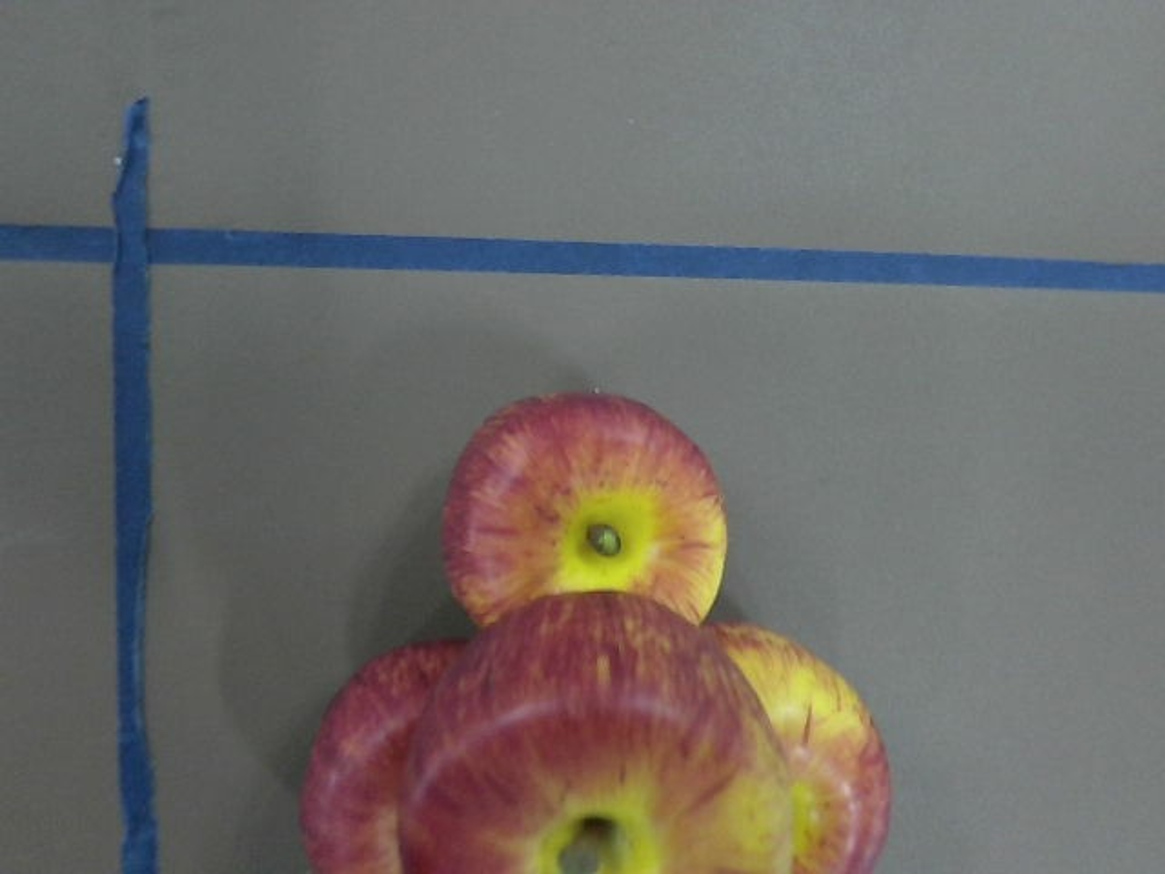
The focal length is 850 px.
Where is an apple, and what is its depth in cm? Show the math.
Pixel: (579, 492)
Endpoints: (444, 510), (721, 505)
Size in the image = sqrt((721 - 444)^2 + (510 - 505)^2) = 277 px
Real size ≈ 6.4 cm
Distance from the camera = focal length * real size / size in the image = 850 * 6.4 / 277 = 19.6 cm
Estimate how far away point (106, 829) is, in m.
0.23
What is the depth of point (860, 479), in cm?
26.1
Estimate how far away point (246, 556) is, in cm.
23.2
